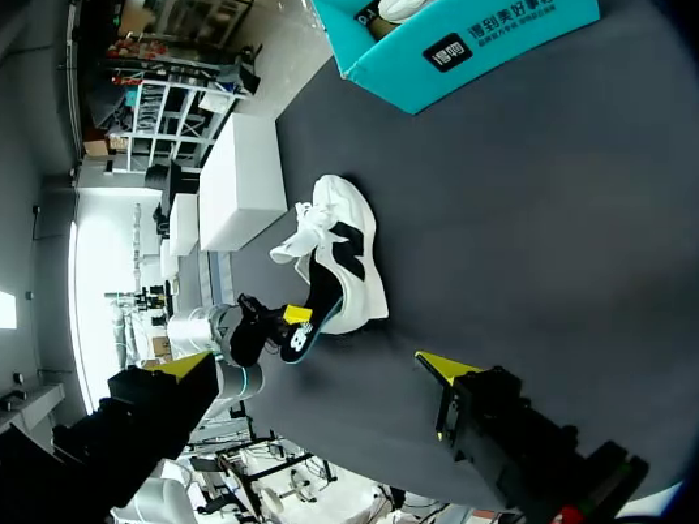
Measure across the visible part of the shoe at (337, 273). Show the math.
Actual span ≈ 22.6 cm
Opposite edges: (308, 203), (360, 326)
Apparent span = √((360 − 308)² + (326 − 203)²) = 134 px
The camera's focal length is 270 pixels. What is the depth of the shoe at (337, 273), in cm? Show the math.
Depth = focal length × actual span / apparent span = 270 × 22.6 / 134 = 45.5 cm
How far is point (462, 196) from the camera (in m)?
0.33
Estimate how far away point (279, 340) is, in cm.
45.6
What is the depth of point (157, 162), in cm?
412.7
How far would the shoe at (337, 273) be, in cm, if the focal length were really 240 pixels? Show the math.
Depth = focal length × actual span / apparent span = 240 × 22.6 / 134 = 40.5 cm
